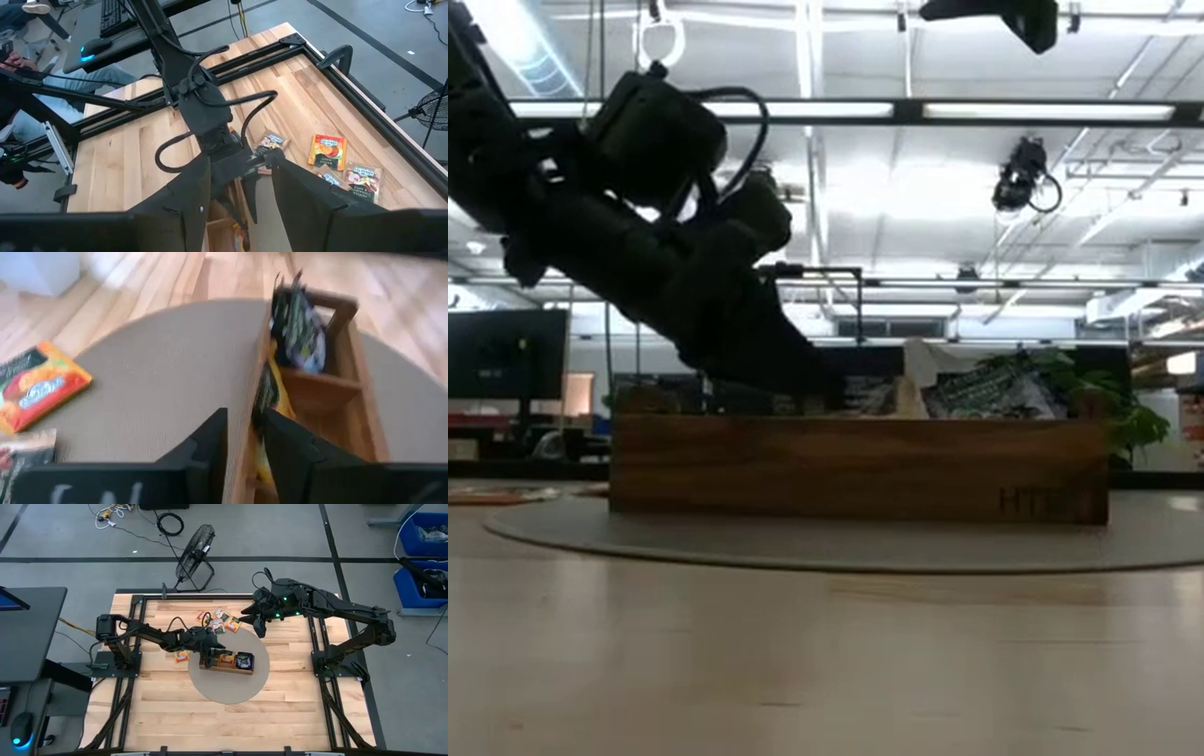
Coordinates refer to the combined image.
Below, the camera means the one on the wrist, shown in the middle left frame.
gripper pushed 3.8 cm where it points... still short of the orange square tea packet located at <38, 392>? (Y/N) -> Y
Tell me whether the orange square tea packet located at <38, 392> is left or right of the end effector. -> Left, no doubt.
